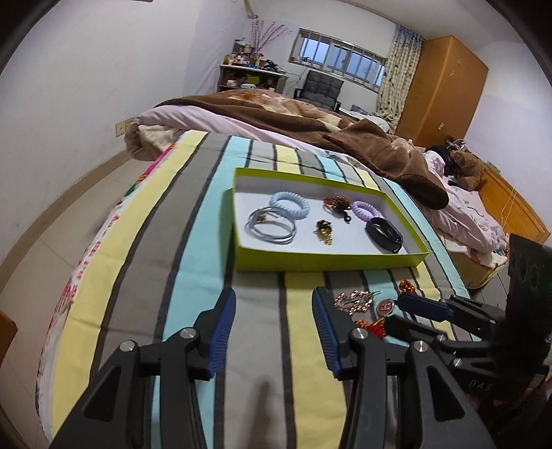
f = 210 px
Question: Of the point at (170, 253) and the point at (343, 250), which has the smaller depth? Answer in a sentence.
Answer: In the comparison between the point at (170, 253) and the point at (343, 250), the closer to the camera is the point at (170, 253).

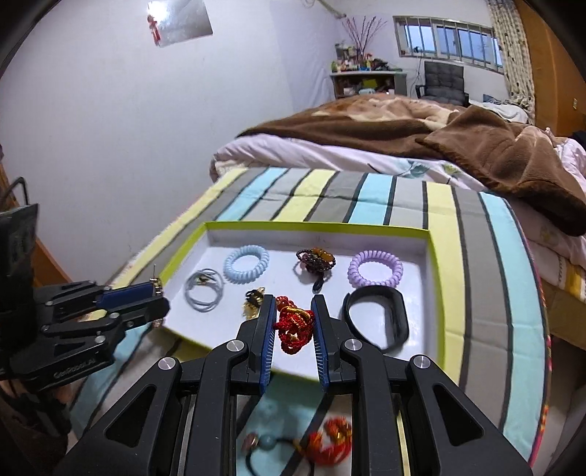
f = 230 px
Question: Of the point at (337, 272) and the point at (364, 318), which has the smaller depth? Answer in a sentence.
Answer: In the comparison between the point at (337, 272) and the point at (364, 318), the closer to the camera is the point at (364, 318).

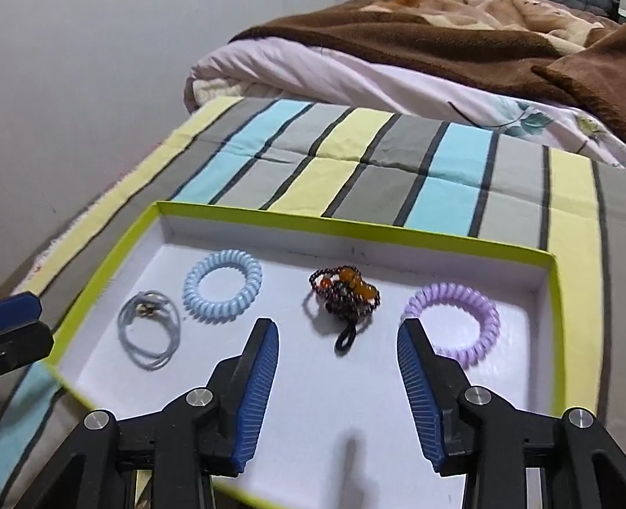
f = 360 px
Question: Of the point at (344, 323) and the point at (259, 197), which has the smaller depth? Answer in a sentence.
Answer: In the comparison between the point at (344, 323) and the point at (259, 197), the closer to the camera is the point at (344, 323).

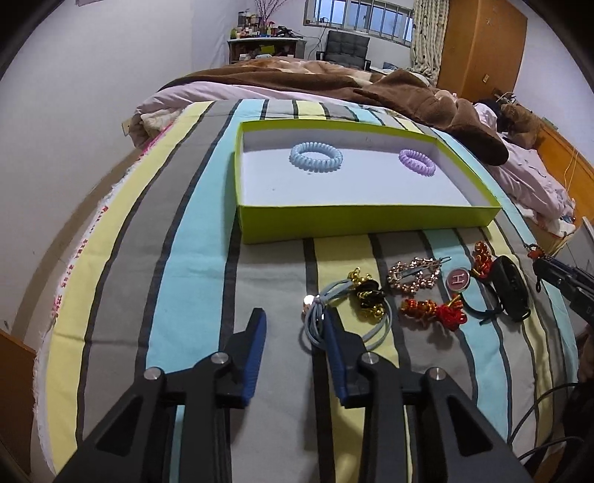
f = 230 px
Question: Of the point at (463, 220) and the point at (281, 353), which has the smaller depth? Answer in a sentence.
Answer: In the comparison between the point at (463, 220) and the point at (281, 353), the closer to the camera is the point at (281, 353).

